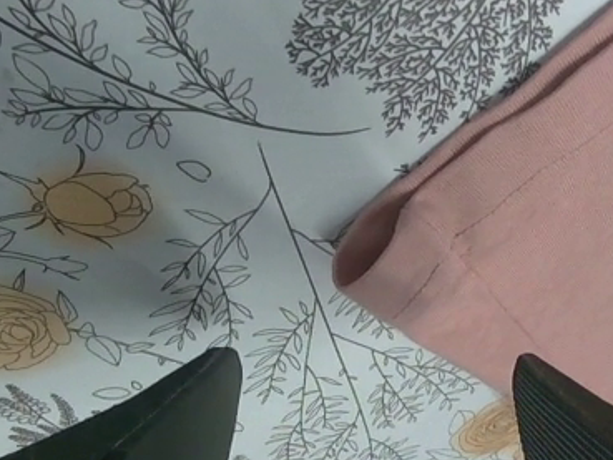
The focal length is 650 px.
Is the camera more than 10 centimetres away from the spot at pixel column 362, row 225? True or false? true
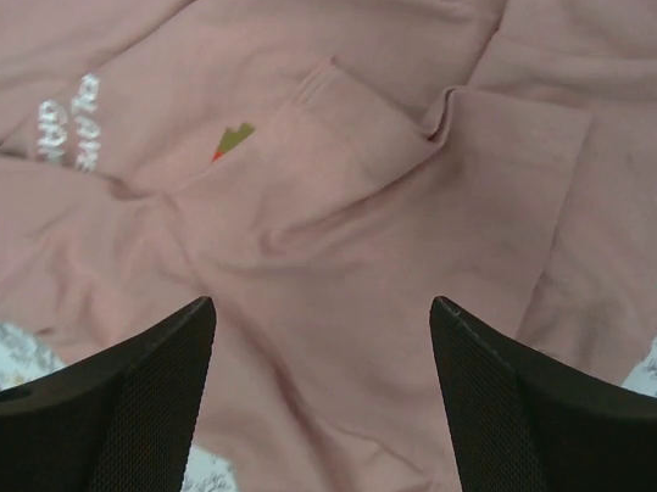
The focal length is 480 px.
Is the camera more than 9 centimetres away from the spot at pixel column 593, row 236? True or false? true
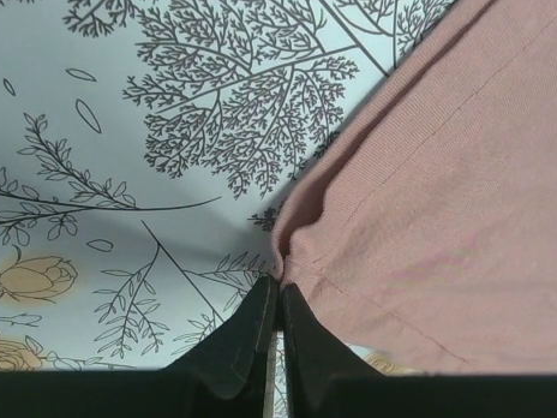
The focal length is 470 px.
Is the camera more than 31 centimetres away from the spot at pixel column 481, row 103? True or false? false
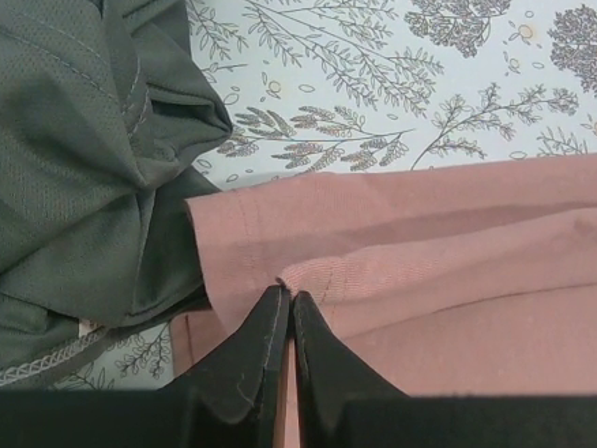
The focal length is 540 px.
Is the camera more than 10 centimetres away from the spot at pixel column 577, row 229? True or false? true
